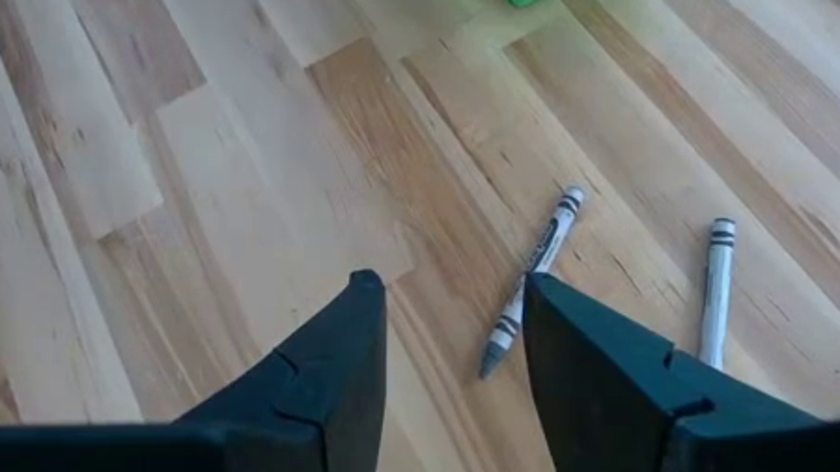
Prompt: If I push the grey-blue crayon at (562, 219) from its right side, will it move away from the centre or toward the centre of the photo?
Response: Toward the centre

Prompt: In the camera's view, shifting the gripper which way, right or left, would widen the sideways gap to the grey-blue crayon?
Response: Left

